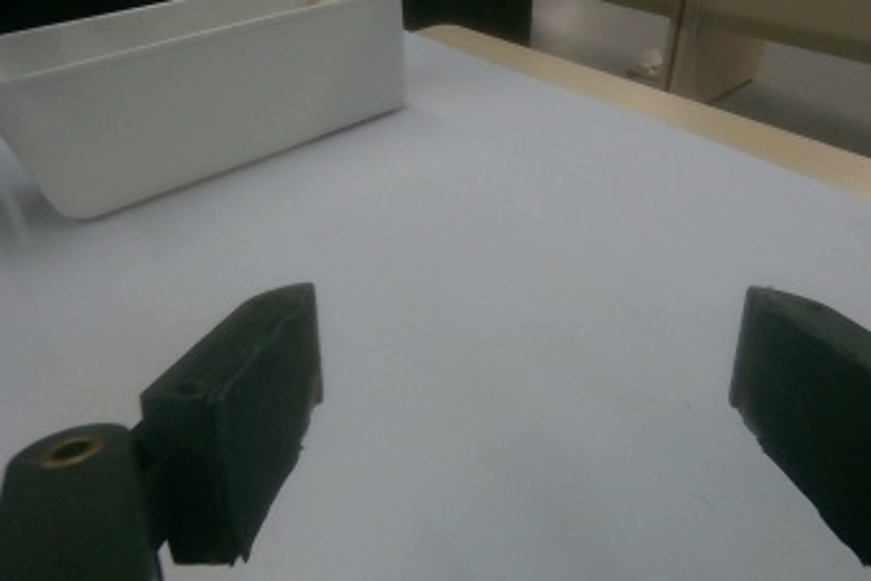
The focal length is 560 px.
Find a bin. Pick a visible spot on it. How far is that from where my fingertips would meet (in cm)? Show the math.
Where the fingertips would meet: pixel (519, 309), depth ≈ 11.2 cm
Bin: pixel (217, 87), depth ≈ 35.5 cm
Ahead = object depth − fingertip depth = 35.5 − 11.2 = 24.3 cm
Right of the fingertips ≈ -17.5 cm
Down from the fingertips ≈ -12.9 cm
Straight-line distance = √(ahead² + right² + down²) = √(24.3² + (-17.5)² + (-12.9)²) = 32.6 cm
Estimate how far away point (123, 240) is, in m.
0.334
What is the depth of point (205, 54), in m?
0.342
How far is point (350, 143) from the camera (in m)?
0.416
